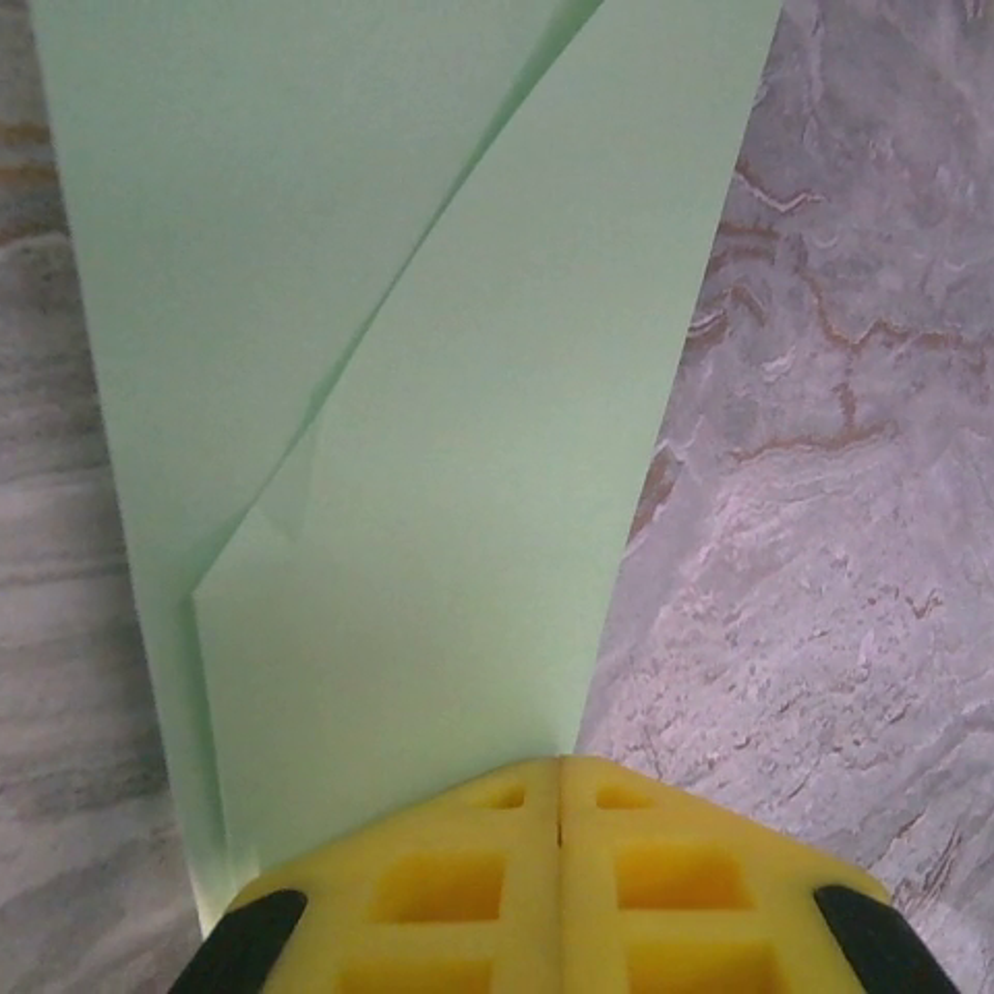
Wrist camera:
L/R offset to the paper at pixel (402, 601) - left: 1.5 centimetres
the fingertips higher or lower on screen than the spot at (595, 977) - higher
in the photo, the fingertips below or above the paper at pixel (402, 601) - below
